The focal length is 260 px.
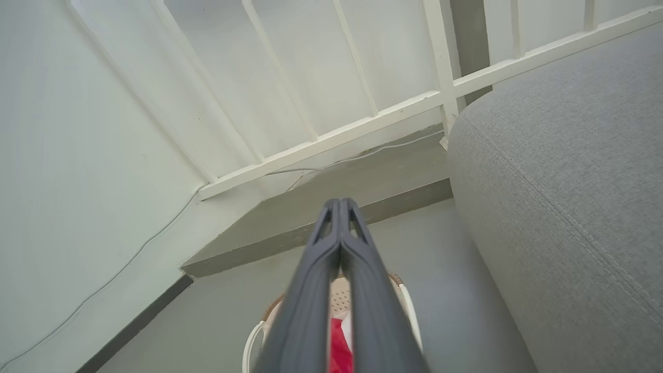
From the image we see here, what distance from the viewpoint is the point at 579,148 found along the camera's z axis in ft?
0.807

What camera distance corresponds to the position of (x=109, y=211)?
749 millimetres

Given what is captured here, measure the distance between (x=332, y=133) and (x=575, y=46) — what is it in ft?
2.296

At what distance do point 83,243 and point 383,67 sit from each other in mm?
1079

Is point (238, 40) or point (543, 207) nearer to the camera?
point (543, 207)

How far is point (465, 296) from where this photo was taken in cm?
50.0

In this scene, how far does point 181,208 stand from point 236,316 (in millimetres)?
422

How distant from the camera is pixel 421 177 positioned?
746mm

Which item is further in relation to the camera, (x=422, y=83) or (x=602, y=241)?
(x=422, y=83)

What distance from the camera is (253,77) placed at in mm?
887

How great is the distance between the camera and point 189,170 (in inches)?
34.73

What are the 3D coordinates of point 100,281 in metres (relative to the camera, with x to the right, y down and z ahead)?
(-0.716, 0.300, 0.763)

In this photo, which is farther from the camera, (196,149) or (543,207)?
(196,149)

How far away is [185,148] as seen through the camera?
2.714ft

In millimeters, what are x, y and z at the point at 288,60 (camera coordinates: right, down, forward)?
(-139, -415, 845)

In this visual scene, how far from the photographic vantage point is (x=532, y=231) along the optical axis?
25.4 centimetres

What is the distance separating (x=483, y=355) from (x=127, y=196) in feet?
3.250
